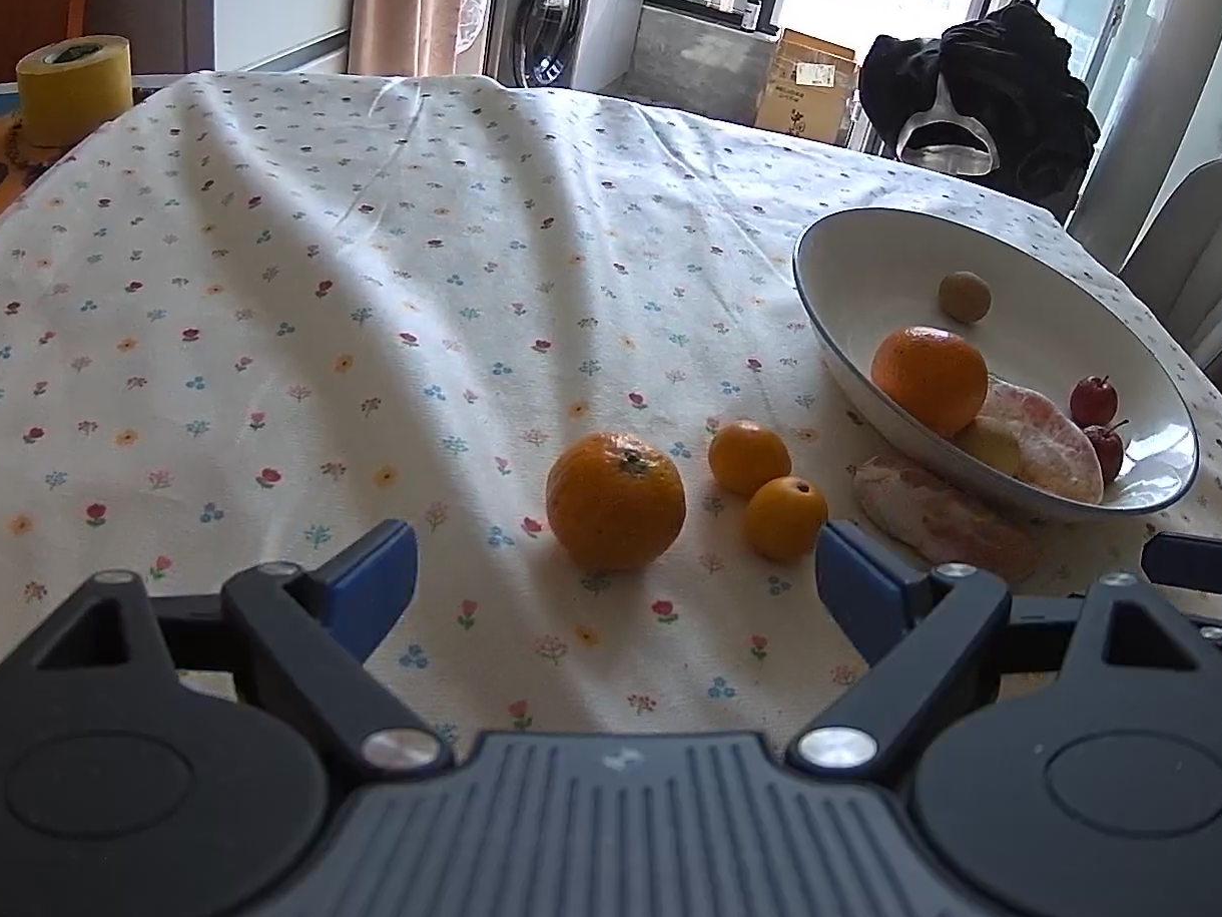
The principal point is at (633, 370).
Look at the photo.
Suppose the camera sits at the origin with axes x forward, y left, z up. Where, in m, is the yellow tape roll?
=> (0.339, 0.329, 0.162)
